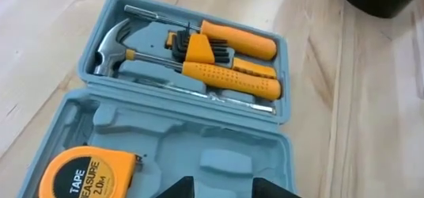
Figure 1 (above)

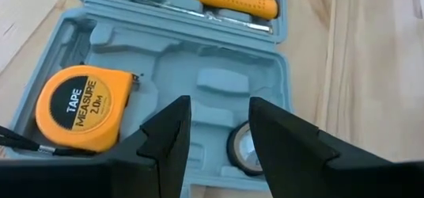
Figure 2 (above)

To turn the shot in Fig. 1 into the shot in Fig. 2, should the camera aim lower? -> Yes
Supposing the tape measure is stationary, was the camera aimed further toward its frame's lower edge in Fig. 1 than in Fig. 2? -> No
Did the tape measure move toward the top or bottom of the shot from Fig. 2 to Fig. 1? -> Bottom
